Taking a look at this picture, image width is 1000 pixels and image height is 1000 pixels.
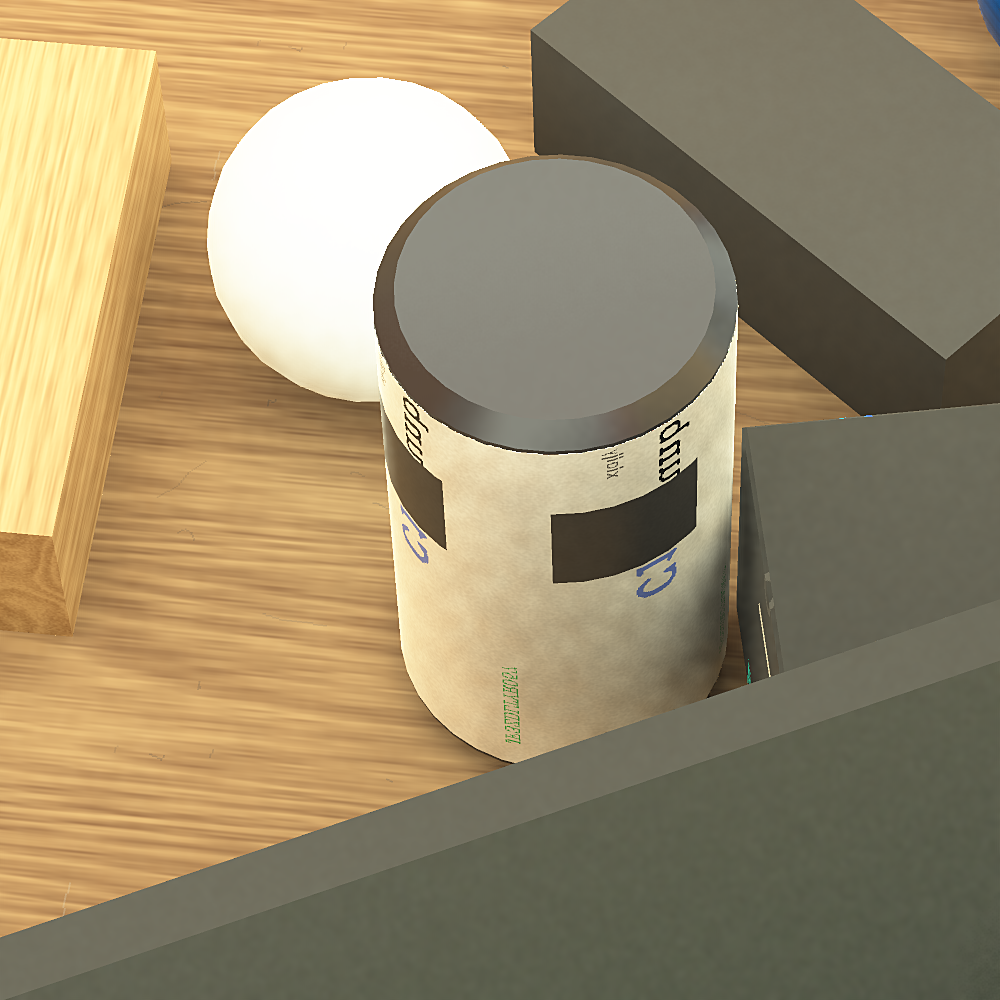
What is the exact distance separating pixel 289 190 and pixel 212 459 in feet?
0.227

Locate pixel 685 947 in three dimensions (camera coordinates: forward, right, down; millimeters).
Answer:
(743, 31, 75)

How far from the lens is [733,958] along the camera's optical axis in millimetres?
753

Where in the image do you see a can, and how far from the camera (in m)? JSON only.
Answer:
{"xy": [558, 450], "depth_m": 0.787}

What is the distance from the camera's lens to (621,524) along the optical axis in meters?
0.811

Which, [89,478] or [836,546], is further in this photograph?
[89,478]

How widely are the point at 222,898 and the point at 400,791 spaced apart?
206 millimetres

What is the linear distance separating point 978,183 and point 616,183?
0.124 metres

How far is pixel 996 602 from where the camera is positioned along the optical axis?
2.319 feet

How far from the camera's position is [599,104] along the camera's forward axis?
934 millimetres

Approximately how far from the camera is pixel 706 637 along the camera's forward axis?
2.852ft

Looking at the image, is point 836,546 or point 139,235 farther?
point 139,235

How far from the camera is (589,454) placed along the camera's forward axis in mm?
789

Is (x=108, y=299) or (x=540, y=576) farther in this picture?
(x=108, y=299)

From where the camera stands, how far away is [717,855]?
2.362 feet

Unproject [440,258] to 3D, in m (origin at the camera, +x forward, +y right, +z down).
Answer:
(0.806, -0.011, -0.044)

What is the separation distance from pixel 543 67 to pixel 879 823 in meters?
0.262

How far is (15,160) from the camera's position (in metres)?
0.927
